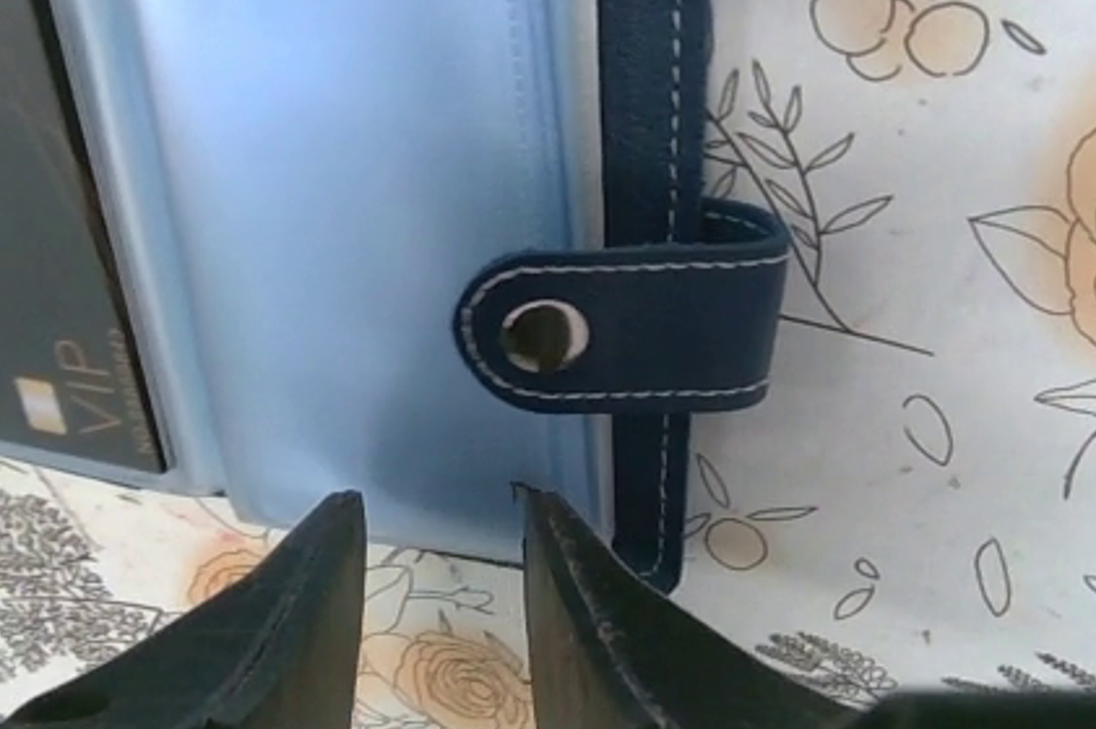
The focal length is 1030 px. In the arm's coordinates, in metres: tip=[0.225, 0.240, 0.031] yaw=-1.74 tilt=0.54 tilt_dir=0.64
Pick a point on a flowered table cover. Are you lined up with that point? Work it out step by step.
Flowered table cover: pixel (998, 84)
Where the gripper would land: (463, 489)
Error right in the picture ~ 0.059 m
Error up in the picture ~ 0.064 m
Picture right, in the arm's axes = (cos(yaw), sin(yaw)) = (cos(-1.74), sin(-1.74)) = (-0.168, -0.986)
Picture up, in the arm's axes = (-sin(yaw), cos(yaw)) = (0.986, -0.168)
Move = error right * picture right + error up * picture up = 0.059 * (-0.168, -0.986) + 0.064 * (0.986, -0.168) = (0.053, -0.069) m
New position = tip + move = (0.225, 0.240) + (0.053, -0.069) = (0.278, 0.171) m
Distance to move = sqrt(0.053**2 + (-0.069)**2) = 0.087 m
Lined up (within 0.02 m)? 0.087 >= 0.02, so no
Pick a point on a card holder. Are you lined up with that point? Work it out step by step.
Card holder: pixel (592, 339)
Where the gripper would land: (463, 489)
Error right in the picture ~ 0.021 m
Error up in the picture ~ 0.035 m
Picture right, in the arm's axes = (cos(yaw), sin(yaw)) = (cos(-1.74), sin(-1.74)) = (-0.168, -0.986)
Picture up, in the arm's axes = (-sin(yaw), cos(yaw)) = (0.986, -0.168)
Move = error right * picture right + error up * picture up = 0.021 * (-0.168, -0.986) + 0.035 * (0.986, -0.168) = (0.031, -0.027) m
New position = tip + move = (0.225, 0.240) + (0.031, -0.027) = (0.256, 0.213) m
Distance to move = sqrt(0.031**2 + (-0.027)**2) = 0.041 m
Lined up (within 0.02 m)? 0.041 >= 0.02, so no
